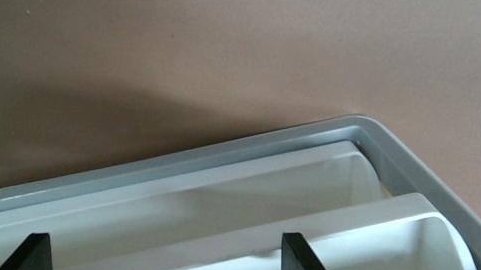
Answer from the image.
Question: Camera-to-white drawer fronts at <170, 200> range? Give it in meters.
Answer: 0.201

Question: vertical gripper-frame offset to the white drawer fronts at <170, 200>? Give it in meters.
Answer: up 0.003

